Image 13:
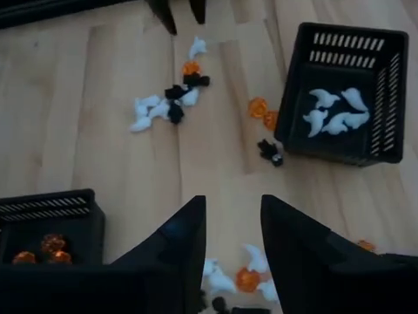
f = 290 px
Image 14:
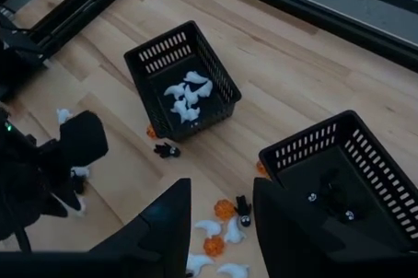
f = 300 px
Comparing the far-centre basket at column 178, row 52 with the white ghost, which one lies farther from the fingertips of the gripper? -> the far-centre basket
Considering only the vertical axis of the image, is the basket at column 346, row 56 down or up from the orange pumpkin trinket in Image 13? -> up
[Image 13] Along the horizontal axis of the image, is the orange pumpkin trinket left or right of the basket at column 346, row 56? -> left
